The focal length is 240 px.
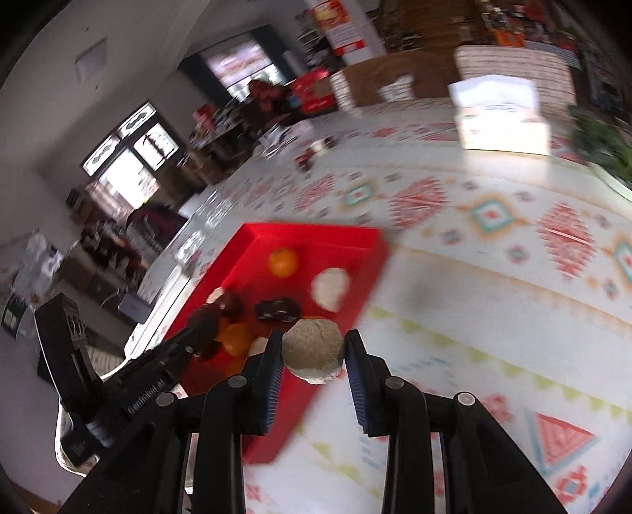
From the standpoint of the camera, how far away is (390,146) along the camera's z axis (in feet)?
1.186

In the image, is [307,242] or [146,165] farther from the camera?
[146,165]

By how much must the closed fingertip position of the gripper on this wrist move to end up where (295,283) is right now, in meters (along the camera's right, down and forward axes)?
(-0.019, -0.025, 0.139)

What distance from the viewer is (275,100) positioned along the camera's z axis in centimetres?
277.2

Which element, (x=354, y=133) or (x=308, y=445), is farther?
(x=354, y=133)

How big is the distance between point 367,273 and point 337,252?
0.069 metres

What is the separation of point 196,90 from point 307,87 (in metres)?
3.493

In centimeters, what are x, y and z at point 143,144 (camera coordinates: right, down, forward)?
(-336.5, -255.9, 345.0)

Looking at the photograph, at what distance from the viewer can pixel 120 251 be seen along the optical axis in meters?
2.596

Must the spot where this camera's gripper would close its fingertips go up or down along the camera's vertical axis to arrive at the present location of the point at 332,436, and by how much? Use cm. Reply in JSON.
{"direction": "down", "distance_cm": 8.6}

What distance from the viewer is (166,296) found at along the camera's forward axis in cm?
39.3

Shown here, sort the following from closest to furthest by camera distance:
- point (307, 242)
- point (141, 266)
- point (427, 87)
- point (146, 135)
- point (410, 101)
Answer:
point (307, 242)
point (410, 101)
point (427, 87)
point (141, 266)
point (146, 135)

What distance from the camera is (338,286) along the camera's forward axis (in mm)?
195

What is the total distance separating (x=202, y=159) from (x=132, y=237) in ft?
11.086

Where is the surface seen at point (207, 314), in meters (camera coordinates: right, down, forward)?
(-0.094, 0.037, 0.202)

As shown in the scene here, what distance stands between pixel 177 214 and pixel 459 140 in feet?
4.481

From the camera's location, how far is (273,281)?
0.288m

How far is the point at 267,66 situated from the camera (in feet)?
14.517

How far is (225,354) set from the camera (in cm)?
25.3

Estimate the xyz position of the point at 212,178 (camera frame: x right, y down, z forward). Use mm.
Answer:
(-1741, -1641, 3752)

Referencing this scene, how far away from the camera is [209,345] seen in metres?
0.251

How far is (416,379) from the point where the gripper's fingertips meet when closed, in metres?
0.086

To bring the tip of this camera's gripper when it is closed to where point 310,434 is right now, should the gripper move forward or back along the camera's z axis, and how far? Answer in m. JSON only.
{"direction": "forward", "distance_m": 0.032}

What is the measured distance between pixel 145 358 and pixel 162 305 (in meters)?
0.244

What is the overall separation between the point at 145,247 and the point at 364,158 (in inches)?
41.50

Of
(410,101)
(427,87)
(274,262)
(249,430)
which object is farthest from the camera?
(427,87)

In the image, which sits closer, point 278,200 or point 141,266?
point 278,200
